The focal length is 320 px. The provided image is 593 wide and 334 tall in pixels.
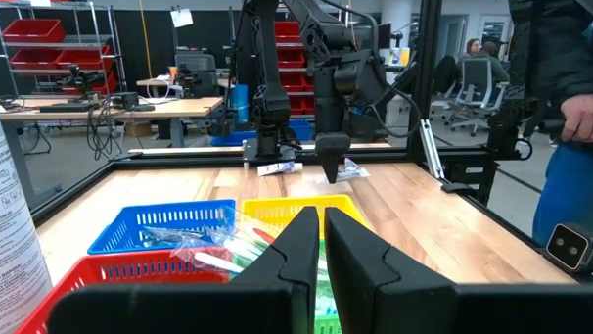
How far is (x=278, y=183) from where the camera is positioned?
2.127 feet

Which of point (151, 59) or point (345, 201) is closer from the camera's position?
point (345, 201)

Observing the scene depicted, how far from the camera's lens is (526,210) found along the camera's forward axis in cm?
245.2

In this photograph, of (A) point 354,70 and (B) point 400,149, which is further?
(B) point 400,149

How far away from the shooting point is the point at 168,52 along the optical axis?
129.96 inches

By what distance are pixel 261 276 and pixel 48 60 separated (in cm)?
397.3

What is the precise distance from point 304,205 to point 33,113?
2319mm

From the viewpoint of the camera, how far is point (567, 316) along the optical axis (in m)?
0.035

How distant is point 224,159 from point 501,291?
2.440 ft

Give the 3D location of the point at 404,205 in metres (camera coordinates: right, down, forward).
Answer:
(0.188, 0.067, 0.553)

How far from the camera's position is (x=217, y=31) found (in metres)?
3.342

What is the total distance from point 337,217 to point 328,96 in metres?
0.467

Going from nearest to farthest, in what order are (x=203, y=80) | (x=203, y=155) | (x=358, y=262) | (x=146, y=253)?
(x=358, y=262) < (x=146, y=253) < (x=203, y=155) < (x=203, y=80)

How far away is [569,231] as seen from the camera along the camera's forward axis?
372 millimetres

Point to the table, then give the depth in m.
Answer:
[408, 210], 0.537 m

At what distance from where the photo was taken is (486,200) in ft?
2.685

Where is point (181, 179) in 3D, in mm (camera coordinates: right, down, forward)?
(-243, 27, 665)

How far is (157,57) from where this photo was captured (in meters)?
3.280
